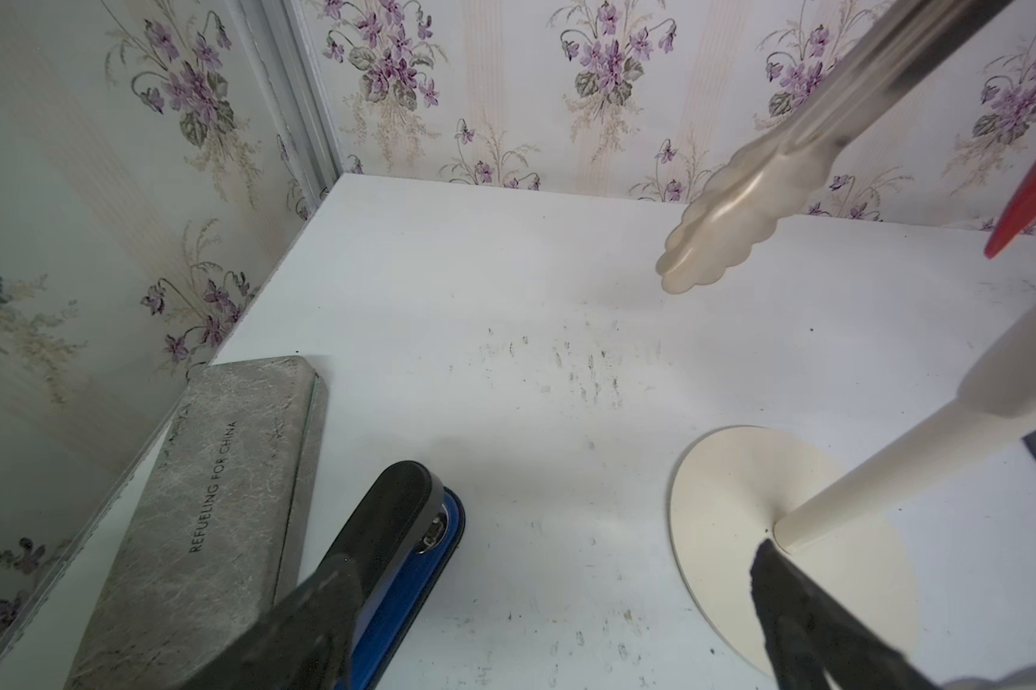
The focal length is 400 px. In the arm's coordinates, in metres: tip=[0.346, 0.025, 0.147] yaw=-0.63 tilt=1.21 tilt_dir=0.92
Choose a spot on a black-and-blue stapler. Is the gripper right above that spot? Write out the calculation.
Black-and-blue stapler: pixel (400, 526)
Going straight down, the gripper lands at: (544, 659)
Error right in the picture ≈ -0.067 m
Error up in the picture ≈ 0.039 m
Picture right, in the arm's axes = (cos(yaw), sin(yaw)) = (cos(-0.63), sin(-0.63)) = (0.808, -0.589)
Picture up, in the arm's axes = (-sin(yaw), cos(yaw)) = (0.589, 0.808)
Move = error right · picture right + error up · picture up = -0.067 · (0.808, -0.589) + 0.039 · (0.589, 0.808) = (-0.031, 0.071) m
Goal = tip + move = (0.346, 0.025) + (-0.031, 0.071) = (0.315, 0.096) m
Distance to move = √((-0.031)² + 0.071²) = 0.077 m
Lined up (within 0.02 m)? 0.077 ≥ 0.02, so no
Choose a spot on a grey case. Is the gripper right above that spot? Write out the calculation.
Grey case: pixel (202, 508)
Going straight down, the gripper lands at: (544, 659)
Error right in the picture ≈ -0.170 m
Error up in the picture ≈ 0.052 m
Picture right, in the arm's axes = (cos(yaw), sin(yaw)) = (cos(-0.63), sin(-0.63)) = (0.808, -0.589)
Picture up, in the arm's axes = (-sin(yaw), cos(yaw)) = (0.589, 0.808)
Move = error right · picture right + error up · picture up = -0.170 · (0.808, -0.589) + 0.052 · (0.589, 0.808) = (-0.107, 0.142) m
Goal = tip + move = (0.346, 0.025) + (-0.107, 0.142) = (0.239, 0.167) m
Distance to move = √((-0.107)² + 0.142²) = 0.178 m
Lined up (within 0.02 m)? 0.178 ≥ 0.02, so no
